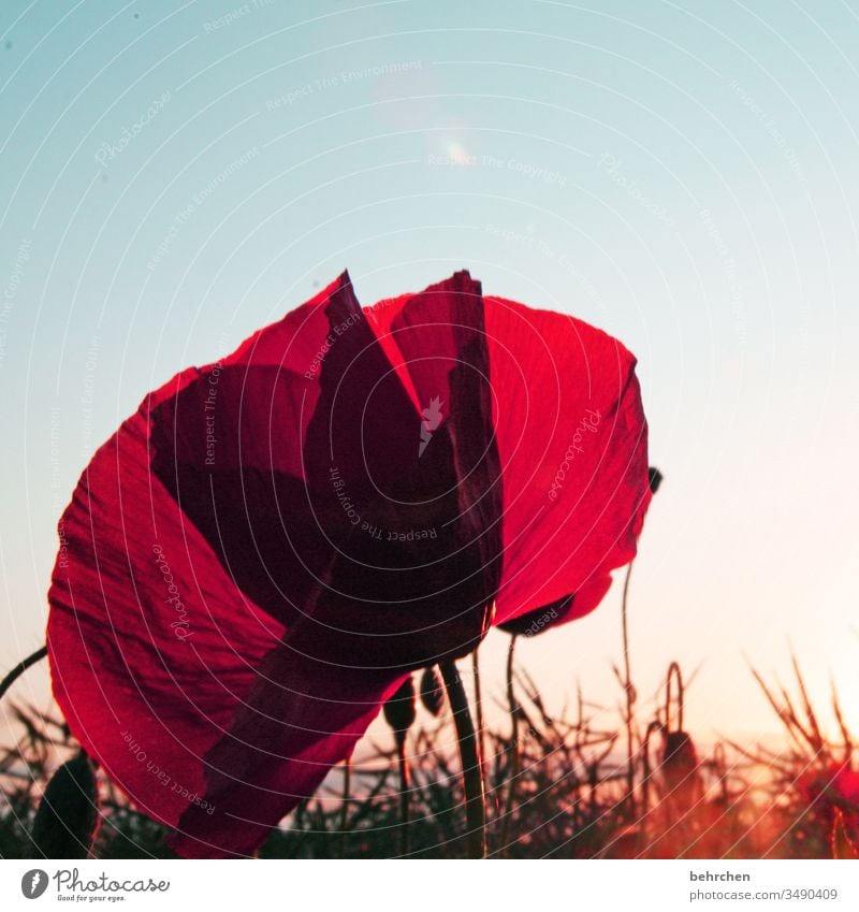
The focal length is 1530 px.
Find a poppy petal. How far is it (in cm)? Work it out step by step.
Location: (563, 456)
Edges: (556, 314), (572, 613)
Apparent size = √((572 − 556)² + (613 − 314)²) = 299 px
True size ≈ 3.6 cm
Depth = focal length × true size / apparent size = 1530 × 3.6 / 299 = 18.4 cm
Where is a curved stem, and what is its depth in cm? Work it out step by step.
Location: (467, 760)
Edges: (450, 659), (482, 856)
Apparent size = √((482 − 450)² + (856 − 659)²) = 200 px
True size ≈ 2.4 cm
Depth = focal length × true size / apparent size = 1530 × 2.4 / 200 = 18.4 cm
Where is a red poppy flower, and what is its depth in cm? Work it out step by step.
Location: (332, 538)
Edges: (74, 732), (607, 336)
Apparent size = √((607 − 74)² + (732 − 336)²) = 664 px
True size ≈ 7.9 cm
Depth = focal length × true size / apparent size = 1530 × 7.9 / 664 = 18.2 cm
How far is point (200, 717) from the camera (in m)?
0.18
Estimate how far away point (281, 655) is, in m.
0.18
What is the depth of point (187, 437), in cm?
18.3
